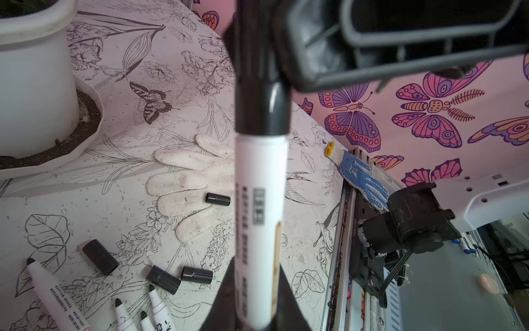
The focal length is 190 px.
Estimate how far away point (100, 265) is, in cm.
18.0
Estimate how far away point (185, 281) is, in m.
0.212
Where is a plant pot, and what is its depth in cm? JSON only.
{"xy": [39, 109], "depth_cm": 17.7}
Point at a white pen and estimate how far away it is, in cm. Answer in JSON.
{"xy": [124, 317], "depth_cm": 16.8}
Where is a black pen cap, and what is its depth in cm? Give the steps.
Location: (195, 275)
Edges: (181, 273), (212, 277)
Size in the image = √((212 − 181)² + (277 − 273)²) = 31 px
Actual size ≈ 3.5 cm
Distance from the camera = focal length × actual size / size in the image = 190 × 3.5 / 31 = 21.5 cm
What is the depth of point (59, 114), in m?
0.200
